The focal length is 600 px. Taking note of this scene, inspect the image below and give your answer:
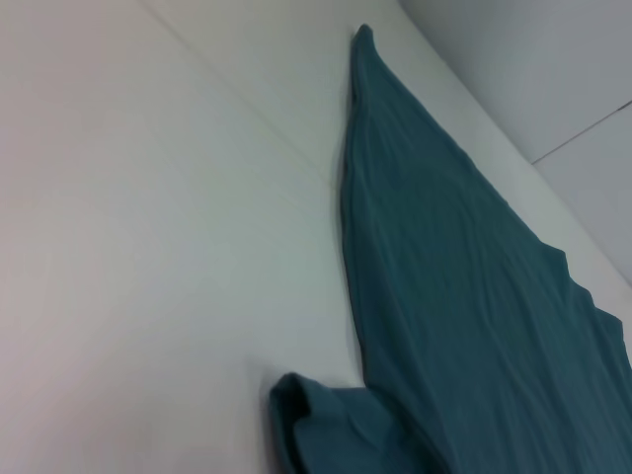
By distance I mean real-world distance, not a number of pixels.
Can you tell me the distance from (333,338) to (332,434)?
5.3 cm

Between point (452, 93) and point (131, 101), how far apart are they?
632 millimetres

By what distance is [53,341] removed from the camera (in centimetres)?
17.1

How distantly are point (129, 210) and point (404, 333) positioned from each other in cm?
15.1

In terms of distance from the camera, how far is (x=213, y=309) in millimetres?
230

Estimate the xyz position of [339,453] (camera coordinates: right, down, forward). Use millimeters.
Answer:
(12, 84, 239)

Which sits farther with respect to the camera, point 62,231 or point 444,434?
point 444,434

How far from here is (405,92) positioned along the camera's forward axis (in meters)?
0.605

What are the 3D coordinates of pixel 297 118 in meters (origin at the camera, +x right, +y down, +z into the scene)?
(-0.007, -0.078, 0.384)

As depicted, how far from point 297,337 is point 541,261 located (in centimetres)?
48.6

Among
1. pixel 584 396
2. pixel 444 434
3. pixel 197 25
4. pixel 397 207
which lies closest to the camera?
pixel 444 434

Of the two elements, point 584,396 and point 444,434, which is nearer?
point 444,434

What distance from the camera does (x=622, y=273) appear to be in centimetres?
111.7

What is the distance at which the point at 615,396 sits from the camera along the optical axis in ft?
2.002

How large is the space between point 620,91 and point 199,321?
35.09 inches

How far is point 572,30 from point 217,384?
33.15 inches

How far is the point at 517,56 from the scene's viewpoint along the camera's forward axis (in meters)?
0.888

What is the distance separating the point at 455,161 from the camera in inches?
24.21

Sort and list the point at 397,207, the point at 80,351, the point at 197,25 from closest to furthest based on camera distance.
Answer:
the point at 80,351 → the point at 197,25 → the point at 397,207

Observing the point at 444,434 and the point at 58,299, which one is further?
the point at 444,434

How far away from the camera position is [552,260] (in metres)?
0.692

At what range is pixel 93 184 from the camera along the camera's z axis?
21.6 centimetres

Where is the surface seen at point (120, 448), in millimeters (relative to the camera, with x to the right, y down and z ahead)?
(-53, 58, 169)
